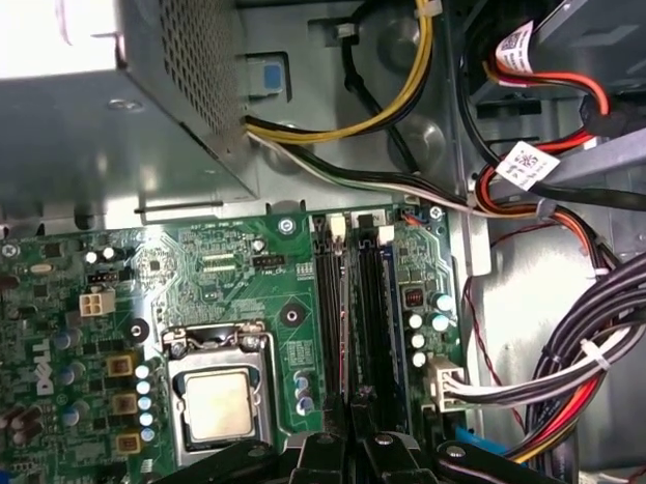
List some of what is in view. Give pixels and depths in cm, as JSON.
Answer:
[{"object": "CPU", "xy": [217, 403], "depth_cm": 19.0}]

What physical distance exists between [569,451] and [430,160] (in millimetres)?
140

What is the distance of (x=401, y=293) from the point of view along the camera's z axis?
19.2 centimetres

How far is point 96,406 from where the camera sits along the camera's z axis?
194 mm

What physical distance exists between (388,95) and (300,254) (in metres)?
0.094

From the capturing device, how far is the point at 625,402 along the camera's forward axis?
8.67 inches

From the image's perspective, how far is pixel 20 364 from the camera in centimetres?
19.3

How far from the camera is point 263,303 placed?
0.198m

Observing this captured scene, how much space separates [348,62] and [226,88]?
0.089m

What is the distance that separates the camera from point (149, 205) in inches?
7.77

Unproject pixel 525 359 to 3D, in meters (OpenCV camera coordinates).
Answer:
(0.108, 0.062, 0.217)

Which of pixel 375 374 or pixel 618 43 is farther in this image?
pixel 375 374

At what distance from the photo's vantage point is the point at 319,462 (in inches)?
3.54

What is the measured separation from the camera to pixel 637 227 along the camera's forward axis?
158 millimetres

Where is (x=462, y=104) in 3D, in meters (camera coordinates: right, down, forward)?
(0.049, -0.048, 0.144)

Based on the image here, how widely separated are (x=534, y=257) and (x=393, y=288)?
9.3cm

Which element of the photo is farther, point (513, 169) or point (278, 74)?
point (278, 74)
